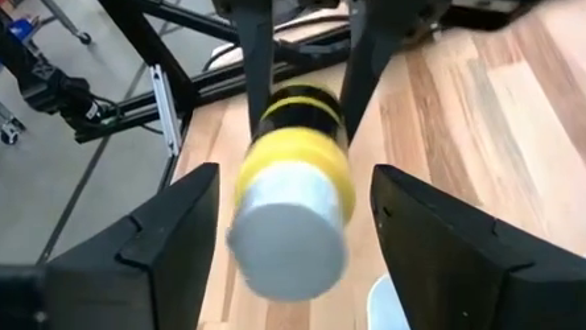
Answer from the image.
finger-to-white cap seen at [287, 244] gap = 0.8 inches
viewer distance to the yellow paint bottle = 3.6 inches
